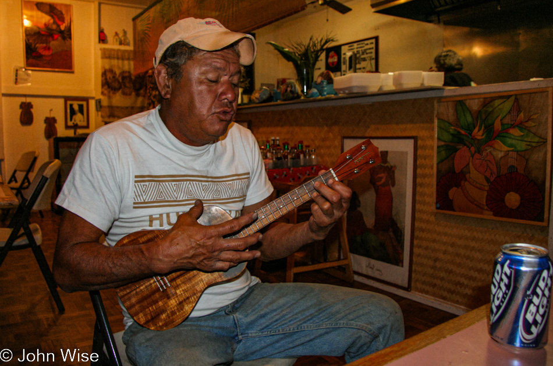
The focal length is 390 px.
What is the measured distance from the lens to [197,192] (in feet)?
4.29

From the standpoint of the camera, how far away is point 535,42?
147 inches

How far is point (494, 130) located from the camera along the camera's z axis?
2.37m

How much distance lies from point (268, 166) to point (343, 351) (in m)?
2.32

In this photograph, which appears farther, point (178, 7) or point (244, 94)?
point (244, 94)

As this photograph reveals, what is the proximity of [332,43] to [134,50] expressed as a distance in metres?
3.89

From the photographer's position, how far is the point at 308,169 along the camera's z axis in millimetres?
3518

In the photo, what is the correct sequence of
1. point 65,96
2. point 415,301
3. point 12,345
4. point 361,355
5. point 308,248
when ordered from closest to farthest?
1. point 361,355
2. point 12,345
3. point 415,301
4. point 308,248
5. point 65,96

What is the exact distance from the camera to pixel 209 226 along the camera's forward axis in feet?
3.47

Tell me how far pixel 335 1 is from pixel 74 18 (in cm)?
530

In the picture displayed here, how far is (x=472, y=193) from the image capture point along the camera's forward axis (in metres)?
2.50

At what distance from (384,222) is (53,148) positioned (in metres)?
5.89

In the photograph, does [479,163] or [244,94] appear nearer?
[479,163]

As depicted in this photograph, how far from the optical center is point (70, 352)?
2248 millimetres

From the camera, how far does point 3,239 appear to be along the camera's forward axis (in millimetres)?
2727

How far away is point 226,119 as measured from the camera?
1.34 metres

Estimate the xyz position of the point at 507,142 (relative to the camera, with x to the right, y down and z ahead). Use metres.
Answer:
(1.38, -0.24, 2.32)

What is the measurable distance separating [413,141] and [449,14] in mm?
1945

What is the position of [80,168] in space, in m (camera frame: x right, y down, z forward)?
(-0.59, -0.04, 1.17)

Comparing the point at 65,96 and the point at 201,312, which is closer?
the point at 201,312

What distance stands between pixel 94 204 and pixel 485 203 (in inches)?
89.0

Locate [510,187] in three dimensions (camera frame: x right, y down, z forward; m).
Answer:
(1.39, 0.03, 2.31)

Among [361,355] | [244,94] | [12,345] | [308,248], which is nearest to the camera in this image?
[361,355]
